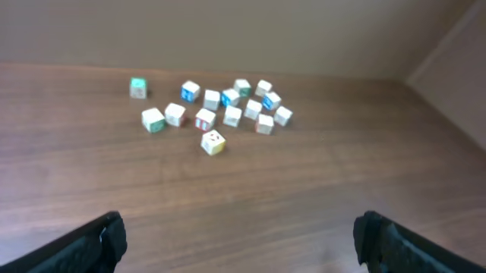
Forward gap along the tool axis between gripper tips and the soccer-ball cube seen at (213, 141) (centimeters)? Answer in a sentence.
Projected onto the approach axis, the distance from the fingertips to the soccer-ball cube seen at (213, 141) comes to 32.9 cm.
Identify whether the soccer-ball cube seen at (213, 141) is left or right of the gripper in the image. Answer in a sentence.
For alignment with the soccer-ball cube seen at (213, 141), the direction of travel is left.
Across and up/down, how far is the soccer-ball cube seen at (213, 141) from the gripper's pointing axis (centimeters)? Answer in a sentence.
The in-plane displacement from the gripper axis to the soccer-ball cube seen at (213, 141) amounts to 5.5 cm to the left and 13.3 cm down.
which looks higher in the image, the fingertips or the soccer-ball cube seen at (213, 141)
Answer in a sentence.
The soccer-ball cube seen at (213, 141) is higher in the image.
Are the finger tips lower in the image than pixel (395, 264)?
No.
